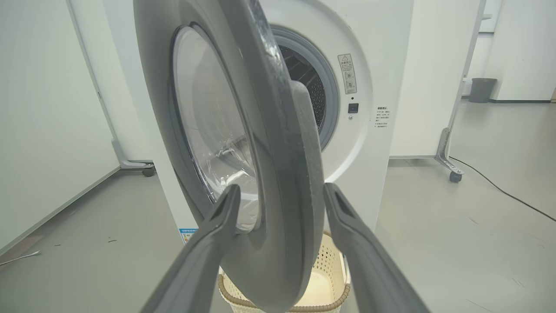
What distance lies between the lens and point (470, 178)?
3.510ft

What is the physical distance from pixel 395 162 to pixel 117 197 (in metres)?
1.536

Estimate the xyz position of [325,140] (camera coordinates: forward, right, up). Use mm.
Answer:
(501, 112, 67)

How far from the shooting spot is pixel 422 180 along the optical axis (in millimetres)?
1083

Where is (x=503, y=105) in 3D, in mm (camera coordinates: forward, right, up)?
(2623, 2943, 833)

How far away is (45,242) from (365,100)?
4.002ft

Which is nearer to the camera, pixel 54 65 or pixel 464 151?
pixel 54 65

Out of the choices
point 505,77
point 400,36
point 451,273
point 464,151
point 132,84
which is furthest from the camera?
point 505,77

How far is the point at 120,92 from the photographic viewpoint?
41.54 inches

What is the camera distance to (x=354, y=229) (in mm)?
78

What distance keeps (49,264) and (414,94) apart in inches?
64.02

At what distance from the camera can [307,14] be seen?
38.8cm

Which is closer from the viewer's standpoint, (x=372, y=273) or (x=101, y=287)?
(x=372, y=273)

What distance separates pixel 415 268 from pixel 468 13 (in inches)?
40.98

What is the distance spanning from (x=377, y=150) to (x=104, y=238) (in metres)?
1.002

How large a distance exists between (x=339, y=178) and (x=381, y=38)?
30.8 centimetres

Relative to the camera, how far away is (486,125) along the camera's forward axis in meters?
1.876

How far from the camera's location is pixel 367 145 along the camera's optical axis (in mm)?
490

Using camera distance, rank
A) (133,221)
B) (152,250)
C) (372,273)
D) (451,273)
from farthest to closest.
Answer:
(133,221)
(152,250)
(451,273)
(372,273)

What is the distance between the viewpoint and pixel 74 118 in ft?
3.070

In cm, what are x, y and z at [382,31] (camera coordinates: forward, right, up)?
(38.7, 19.5, 25.7)

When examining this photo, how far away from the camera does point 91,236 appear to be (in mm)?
811

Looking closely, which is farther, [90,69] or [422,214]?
[90,69]
